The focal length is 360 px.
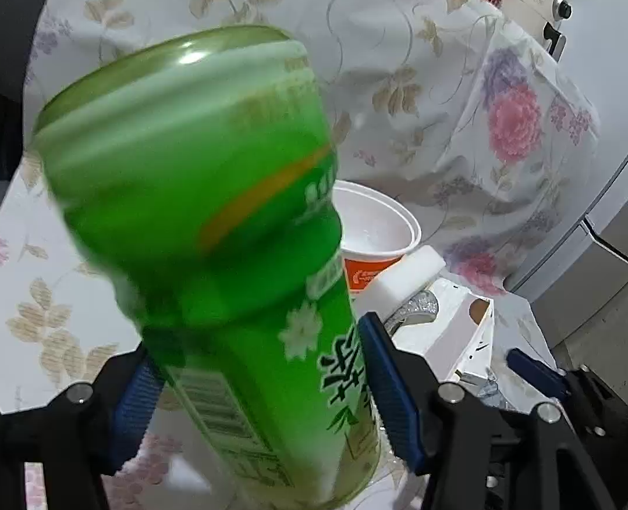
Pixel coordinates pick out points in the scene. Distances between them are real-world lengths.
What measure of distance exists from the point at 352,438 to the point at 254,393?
4.6cm

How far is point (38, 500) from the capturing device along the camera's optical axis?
0.433 ft

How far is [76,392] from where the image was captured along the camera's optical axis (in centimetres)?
6.7

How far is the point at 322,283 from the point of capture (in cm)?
8.1

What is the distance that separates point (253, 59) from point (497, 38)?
1.451 ft

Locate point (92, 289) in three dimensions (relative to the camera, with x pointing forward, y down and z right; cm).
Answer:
(26.0, 3.2, -18.4)

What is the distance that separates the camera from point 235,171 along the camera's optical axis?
6.0 centimetres

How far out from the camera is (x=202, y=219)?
6.1cm

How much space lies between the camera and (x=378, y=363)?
101 mm

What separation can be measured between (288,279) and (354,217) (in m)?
0.354

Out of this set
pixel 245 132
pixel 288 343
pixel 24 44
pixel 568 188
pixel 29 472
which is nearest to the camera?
pixel 245 132

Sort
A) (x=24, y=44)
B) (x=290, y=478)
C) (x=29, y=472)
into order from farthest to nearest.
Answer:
(x=24, y=44) → (x=29, y=472) → (x=290, y=478)

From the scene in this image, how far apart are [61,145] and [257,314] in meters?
0.053

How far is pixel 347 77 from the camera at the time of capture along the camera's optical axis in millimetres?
316

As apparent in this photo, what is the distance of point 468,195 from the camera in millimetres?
460

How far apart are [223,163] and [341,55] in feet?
0.985

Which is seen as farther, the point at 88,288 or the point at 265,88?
the point at 88,288

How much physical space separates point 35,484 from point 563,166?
708 millimetres

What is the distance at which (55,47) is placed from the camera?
0.216 meters

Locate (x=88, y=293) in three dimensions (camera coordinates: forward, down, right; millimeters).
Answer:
(256, 35, -186)

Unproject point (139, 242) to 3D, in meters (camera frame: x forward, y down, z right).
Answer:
(0.061, -0.002, -0.032)

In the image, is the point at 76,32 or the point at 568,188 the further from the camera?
the point at 568,188
